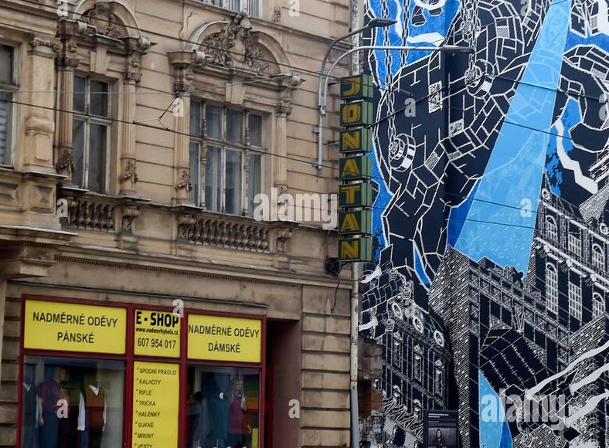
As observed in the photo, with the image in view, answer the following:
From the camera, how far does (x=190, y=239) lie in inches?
1073

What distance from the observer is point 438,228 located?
156ft

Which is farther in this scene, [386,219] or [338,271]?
[386,219]

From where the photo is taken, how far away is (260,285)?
2860 cm

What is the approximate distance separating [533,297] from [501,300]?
1350 mm

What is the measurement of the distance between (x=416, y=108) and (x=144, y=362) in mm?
24378

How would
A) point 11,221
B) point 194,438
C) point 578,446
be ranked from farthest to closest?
point 578,446 → point 194,438 → point 11,221

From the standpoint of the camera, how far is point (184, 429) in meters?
27.0

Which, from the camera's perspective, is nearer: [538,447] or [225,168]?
[225,168]

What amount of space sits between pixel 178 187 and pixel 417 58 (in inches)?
909

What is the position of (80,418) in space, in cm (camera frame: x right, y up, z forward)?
(-424, -368, 2523)

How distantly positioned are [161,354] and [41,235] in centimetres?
467

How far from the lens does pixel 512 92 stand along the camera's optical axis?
1805 inches

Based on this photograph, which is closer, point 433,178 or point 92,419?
point 92,419

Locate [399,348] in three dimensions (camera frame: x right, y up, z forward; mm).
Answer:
(3428, -4483, 47961)

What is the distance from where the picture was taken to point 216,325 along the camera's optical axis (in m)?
27.7

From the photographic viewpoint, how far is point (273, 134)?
1156 inches

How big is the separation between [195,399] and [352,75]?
847 cm

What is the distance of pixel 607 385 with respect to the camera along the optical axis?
138ft

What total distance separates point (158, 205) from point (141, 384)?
3557 millimetres

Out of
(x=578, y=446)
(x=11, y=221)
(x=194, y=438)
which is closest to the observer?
(x=11, y=221)

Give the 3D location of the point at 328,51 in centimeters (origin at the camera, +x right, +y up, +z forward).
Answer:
(54, 384, 2979)

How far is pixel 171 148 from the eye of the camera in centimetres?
2706
